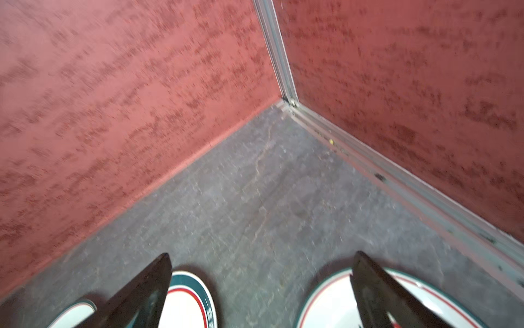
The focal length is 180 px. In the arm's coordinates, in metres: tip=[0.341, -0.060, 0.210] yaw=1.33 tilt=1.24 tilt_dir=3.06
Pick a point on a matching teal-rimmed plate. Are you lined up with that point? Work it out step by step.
Matching teal-rimmed plate: at (330, 310)
Where the gripper would land if it went straight down: (321, 307)
Gap right in the image ~ 0.010 m
Gap up in the image ~ -0.004 m
Image right, in the arm's axes = (cos(yaw), sin(yaw)) = (cos(1.33), sin(1.33)) = (0.238, 0.971)
Image up, in the arm's axes = (-sin(yaw), cos(yaw)) = (-0.971, 0.238)
Move = gap right * image right + gap up * image up = 0.010 * (0.238, 0.971) + (-0.004) * (-0.971, 0.238) = (0.006, 0.009) m
Target = tip + move = (0.341, -0.060) + (0.006, 0.009) = (0.347, -0.051) m
Distance to move = sqrt(0.006**2 + 0.009**2) = 0.011 m
Lined up (within 0.02 m)? 0.011 < 0.02, so yes
